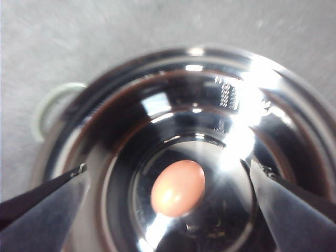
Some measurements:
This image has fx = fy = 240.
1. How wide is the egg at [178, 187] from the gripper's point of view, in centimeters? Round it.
Probably around 6 centimeters.
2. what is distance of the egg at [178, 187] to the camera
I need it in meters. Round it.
0.21 meters or so.
